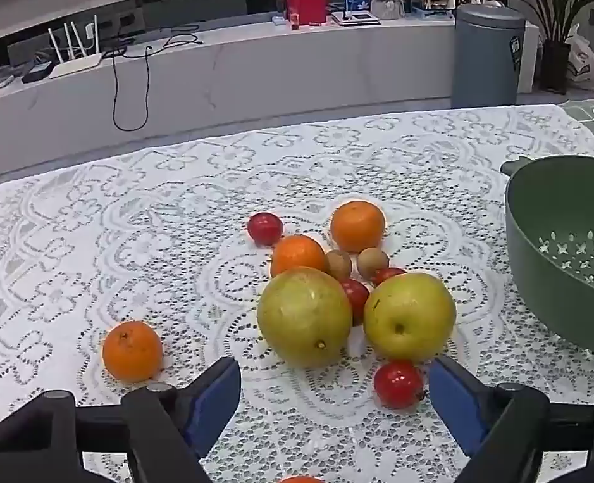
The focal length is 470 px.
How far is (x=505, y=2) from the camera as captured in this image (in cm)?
176.9

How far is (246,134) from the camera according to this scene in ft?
2.085

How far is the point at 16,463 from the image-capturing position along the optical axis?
0.064 metres

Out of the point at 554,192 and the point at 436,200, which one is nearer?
the point at 554,192

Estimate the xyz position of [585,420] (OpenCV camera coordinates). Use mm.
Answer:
(62, 38, 83)

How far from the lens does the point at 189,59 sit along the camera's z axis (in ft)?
4.940

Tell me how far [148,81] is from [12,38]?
70.8 cm

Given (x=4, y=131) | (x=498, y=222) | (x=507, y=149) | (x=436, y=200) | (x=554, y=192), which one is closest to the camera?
(x=554, y=192)

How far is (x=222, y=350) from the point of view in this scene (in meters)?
0.343

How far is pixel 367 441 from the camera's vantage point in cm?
27.5

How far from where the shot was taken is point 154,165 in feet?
1.932

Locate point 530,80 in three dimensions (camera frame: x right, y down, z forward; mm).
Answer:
(972, -692, 1738)

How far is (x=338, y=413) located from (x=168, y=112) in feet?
4.947

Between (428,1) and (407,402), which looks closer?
(407,402)

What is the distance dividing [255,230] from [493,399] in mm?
342

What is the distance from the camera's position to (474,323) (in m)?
0.340

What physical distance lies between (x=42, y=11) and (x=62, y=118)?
0.474 metres

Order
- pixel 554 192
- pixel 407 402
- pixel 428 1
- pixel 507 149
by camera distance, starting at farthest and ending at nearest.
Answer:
pixel 428 1 > pixel 507 149 > pixel 554 192 > pixel 407 402

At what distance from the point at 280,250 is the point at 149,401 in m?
0.276

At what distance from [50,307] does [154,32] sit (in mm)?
1600

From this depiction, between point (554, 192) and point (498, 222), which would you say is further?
point (498, 222)

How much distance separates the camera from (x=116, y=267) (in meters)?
0.431

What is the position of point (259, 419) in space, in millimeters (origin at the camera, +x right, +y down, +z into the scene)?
(-26, 117, 296)
